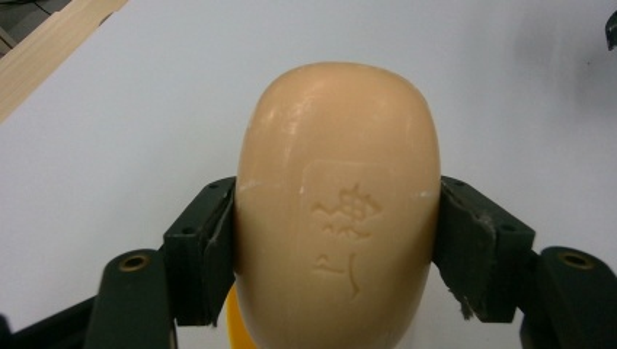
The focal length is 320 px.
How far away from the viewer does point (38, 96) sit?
26.9cm

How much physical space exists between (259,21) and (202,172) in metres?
0.174

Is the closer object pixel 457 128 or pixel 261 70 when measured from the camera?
pixel 457 128

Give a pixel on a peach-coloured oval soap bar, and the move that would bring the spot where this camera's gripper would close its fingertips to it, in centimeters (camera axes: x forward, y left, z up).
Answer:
[338,211], offset (-4.0, 0.4, -0.2)

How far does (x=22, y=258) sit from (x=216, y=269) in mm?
206

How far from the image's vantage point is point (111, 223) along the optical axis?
0.209 meters

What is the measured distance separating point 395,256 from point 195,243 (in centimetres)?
4.6

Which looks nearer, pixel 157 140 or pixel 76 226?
pixel 76 226

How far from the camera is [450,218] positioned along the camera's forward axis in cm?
8.1

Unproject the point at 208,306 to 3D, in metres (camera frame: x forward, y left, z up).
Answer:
(0.069, 0.022, -0.029)

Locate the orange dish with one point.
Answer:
(235, 327)

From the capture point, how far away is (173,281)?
0.067m

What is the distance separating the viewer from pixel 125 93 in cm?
26.6

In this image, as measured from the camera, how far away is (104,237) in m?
0.204

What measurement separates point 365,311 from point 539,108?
0.818 ft

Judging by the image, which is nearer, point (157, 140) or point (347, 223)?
point (347, 223)

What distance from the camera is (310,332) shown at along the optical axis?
7.7 cm

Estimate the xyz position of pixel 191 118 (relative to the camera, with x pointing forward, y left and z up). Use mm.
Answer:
(250, 92, 44)

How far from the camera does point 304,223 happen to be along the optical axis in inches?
2.89
